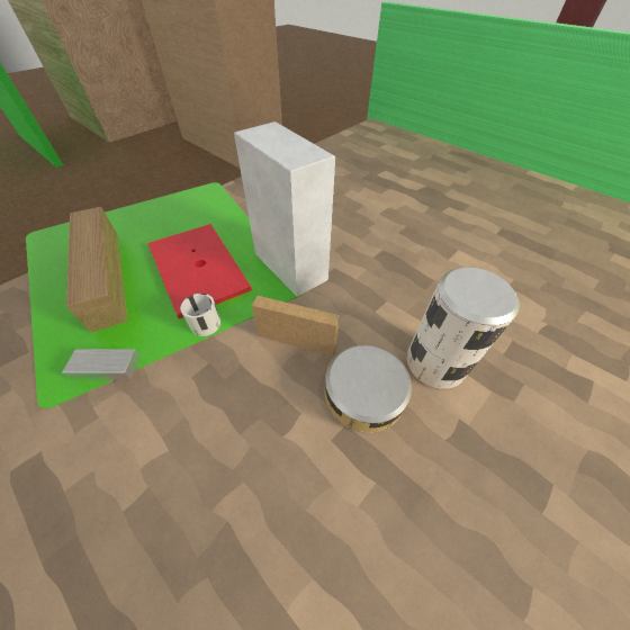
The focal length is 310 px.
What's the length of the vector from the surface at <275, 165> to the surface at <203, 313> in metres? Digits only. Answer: 0.20
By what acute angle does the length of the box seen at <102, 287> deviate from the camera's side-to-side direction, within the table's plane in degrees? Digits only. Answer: 65
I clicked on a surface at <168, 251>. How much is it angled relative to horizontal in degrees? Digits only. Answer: 0
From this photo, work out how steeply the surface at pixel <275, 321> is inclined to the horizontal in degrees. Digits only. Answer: 90
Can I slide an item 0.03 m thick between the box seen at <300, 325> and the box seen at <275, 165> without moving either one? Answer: yes
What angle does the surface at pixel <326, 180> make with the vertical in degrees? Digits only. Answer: 0
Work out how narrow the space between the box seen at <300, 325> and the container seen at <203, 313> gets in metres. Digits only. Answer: 0.05
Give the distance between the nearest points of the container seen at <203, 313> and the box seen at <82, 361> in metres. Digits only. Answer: 0.06
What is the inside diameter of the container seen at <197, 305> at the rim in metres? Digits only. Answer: 0.03
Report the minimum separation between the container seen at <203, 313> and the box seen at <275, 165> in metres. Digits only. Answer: 0.10
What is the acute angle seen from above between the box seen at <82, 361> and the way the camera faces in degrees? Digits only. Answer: 89
